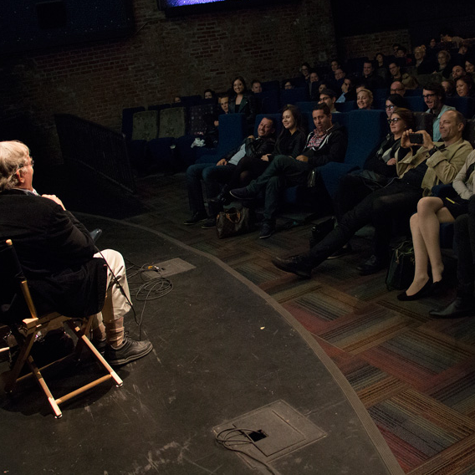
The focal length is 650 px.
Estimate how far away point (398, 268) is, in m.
3.805
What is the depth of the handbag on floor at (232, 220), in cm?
541.4
